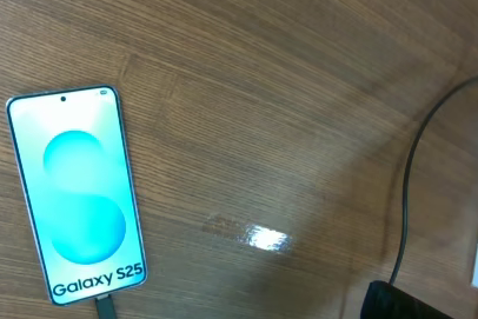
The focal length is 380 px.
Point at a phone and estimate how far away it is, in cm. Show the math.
Location: (67, 123)
Endpoints: (59, 91), (102, 293)
Span in the image = √((102 - 59)² + (293 - 91)²) = 207 px
Actual span ≈ 14.4 cm
Distance = focal length · actual span / span in the image = 380 · 14.4 / 207 = 26.4 cm
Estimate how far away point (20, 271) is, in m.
0.260
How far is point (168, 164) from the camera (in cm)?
28.4
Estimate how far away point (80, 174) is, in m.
0.255
